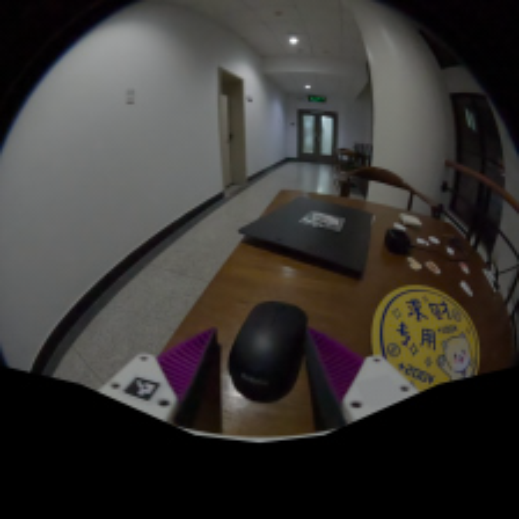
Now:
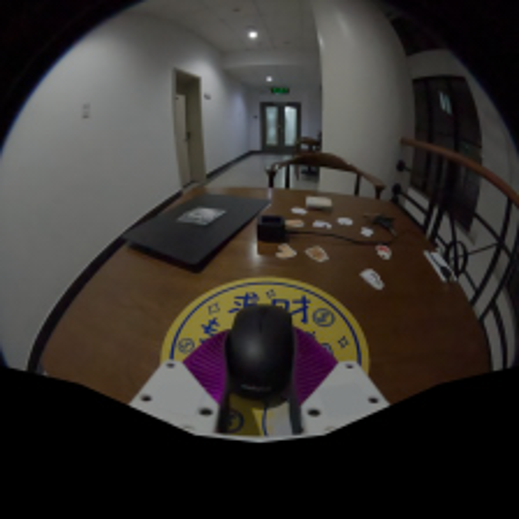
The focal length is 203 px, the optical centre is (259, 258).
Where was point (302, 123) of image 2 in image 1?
[339, 134]
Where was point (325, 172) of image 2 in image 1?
[375, 186]
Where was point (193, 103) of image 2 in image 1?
[236, 104]
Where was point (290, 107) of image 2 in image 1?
[327, 117]
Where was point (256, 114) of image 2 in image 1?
[293, 121]
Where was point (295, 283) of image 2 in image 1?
[434, 291]
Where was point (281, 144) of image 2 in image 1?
[317, 153]
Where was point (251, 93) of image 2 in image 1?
[289, 100]
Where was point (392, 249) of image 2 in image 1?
[467, 266]
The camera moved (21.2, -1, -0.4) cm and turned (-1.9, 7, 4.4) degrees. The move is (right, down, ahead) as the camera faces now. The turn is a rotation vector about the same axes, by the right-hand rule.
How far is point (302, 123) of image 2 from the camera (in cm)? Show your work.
In image 1: (339, 134)
Lens distortion: too large to triangulate
Depth by eye ≈ 544.5 cm
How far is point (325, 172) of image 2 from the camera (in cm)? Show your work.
In image 1: (375, 186)
Lens distortion: too large to triangulate
Depth by eye ≈ 166.3 cm
